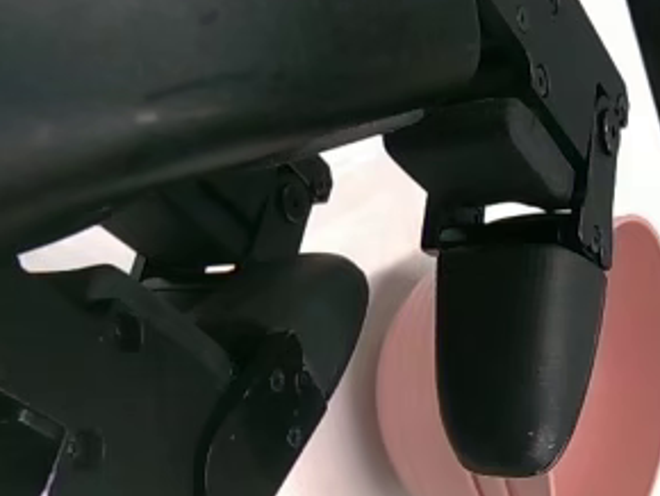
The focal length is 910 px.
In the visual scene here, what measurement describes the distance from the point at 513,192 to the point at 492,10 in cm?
2.7

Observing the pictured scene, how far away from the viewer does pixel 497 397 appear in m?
0.13

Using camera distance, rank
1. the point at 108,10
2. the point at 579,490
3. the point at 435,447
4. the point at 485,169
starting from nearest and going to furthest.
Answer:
the point at 108,10, the point at 485,169, the point at 435,447, the point at 579,490

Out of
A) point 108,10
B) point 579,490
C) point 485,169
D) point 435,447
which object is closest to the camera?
point 108,10

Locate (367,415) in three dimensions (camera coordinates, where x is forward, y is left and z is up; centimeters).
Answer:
(32.5, -1.4, -6.0)

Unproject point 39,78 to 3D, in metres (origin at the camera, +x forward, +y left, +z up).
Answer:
(0.066, 0.019, 0.011)

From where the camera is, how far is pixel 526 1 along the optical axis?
0.377 feet

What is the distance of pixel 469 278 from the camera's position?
0.433 feet

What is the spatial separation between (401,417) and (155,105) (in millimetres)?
234

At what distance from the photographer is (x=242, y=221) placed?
129 mm

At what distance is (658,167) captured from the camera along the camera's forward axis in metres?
0.55

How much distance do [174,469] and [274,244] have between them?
4.2 cm

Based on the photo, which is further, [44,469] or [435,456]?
[435,456]

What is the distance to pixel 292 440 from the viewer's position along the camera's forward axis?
4.63 inches

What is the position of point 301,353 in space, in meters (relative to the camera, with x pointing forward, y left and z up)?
(0.120, 0.003, -0.014)

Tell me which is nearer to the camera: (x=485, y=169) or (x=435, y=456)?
(x=485, y=169)

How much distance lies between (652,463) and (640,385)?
31mm

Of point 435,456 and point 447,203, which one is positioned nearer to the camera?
point 447,203

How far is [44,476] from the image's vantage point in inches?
3.44

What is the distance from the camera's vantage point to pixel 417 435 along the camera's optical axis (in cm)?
28.8

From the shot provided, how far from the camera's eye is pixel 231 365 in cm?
11.0

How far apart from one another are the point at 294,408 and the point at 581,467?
0.833ft
